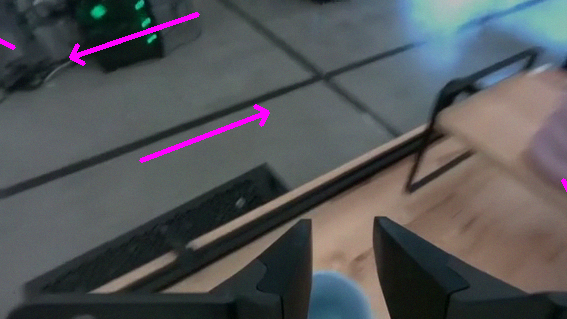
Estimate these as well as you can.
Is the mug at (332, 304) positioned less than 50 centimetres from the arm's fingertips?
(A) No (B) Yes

B

